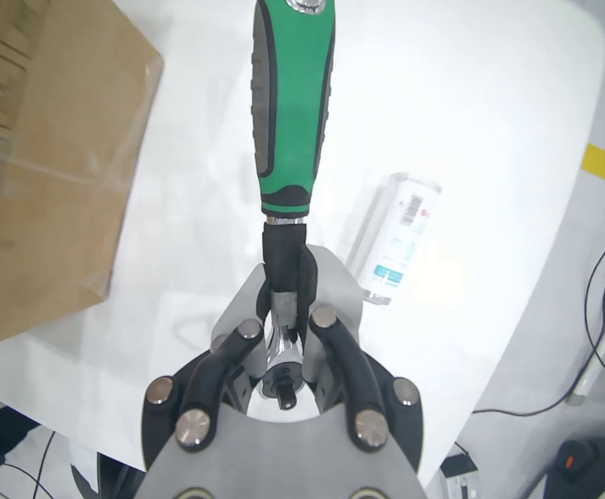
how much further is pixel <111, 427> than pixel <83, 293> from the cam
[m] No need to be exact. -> 0.05 m
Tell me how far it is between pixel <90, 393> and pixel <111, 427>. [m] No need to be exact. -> 0.05 m
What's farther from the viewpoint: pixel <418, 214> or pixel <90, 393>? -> Pixel <90, 393>
